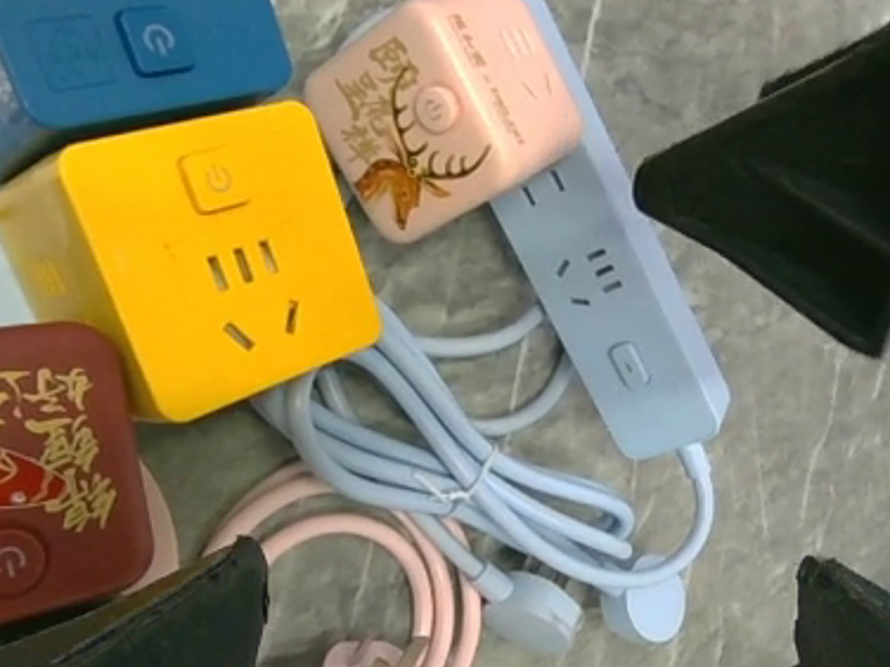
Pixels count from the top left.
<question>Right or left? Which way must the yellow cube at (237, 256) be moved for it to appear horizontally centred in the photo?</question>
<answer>right</answer>
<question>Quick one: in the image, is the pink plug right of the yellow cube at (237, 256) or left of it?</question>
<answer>right</answer>
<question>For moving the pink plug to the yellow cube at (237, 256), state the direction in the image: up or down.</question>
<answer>down</answer>
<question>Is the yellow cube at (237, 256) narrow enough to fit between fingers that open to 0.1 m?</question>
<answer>Yes</answer>
